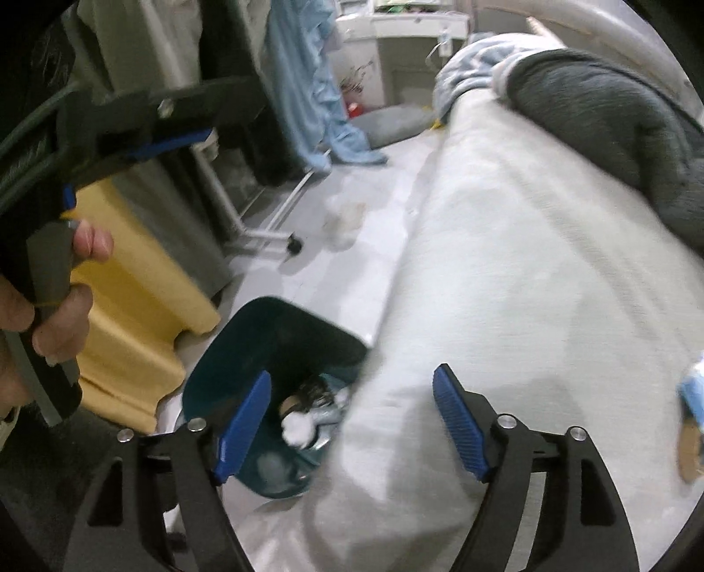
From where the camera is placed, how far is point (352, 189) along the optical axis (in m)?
0.945

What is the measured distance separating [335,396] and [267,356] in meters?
0.168

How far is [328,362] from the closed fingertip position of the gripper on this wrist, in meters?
0.369

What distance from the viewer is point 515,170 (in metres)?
0.199

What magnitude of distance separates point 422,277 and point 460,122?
1.051 feet

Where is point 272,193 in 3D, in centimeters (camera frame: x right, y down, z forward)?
(-32.2, -41.9, 101.6)

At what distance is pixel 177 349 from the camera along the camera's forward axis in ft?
2.259

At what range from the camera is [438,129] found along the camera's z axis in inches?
45.54

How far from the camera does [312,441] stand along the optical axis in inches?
19.05

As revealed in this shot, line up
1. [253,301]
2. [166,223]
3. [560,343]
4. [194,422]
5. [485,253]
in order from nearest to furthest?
[194,422] < [560,343] < [485,253] < [253,301] < [166,223]

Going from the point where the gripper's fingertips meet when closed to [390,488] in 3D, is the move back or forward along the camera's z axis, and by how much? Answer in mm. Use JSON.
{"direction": "back", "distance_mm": 31}

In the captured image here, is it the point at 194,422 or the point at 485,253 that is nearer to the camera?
the point at 194,422

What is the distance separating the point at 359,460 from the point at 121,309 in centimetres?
69.1

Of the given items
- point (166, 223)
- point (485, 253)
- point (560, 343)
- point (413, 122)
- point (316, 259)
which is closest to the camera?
point (560, 343)

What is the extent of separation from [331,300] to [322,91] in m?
0.860

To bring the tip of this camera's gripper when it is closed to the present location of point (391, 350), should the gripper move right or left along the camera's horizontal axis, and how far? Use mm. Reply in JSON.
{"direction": "right", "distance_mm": 22}

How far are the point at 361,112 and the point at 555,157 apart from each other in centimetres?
137.4

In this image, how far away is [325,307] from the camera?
681mm

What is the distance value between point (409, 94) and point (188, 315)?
1721 mm

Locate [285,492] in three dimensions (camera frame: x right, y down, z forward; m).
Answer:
(-0.071, 0.212, 0.231)

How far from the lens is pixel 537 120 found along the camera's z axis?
0.249m

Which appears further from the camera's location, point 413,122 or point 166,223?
point 413,122

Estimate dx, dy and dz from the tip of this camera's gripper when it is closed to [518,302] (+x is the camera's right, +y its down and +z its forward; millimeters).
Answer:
(92, -33, 1)

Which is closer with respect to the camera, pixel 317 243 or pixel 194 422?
pixel 194 422

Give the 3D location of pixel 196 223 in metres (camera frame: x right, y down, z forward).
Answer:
(-0.417, -0.197, 0.623)

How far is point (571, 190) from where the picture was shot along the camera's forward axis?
0.560 feet

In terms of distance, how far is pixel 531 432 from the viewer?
2.52 inches
